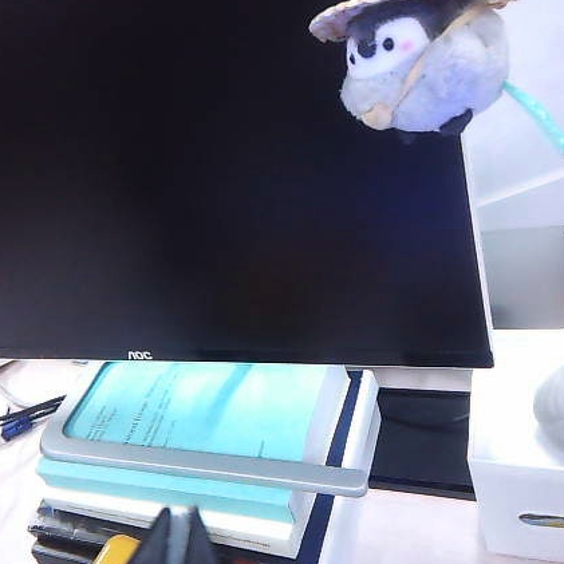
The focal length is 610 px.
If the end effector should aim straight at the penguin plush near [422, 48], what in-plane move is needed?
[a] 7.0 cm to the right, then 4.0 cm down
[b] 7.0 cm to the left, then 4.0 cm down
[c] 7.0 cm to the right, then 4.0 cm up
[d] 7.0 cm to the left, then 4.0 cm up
c

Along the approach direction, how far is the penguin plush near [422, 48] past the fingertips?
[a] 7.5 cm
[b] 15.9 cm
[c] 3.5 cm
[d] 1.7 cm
b

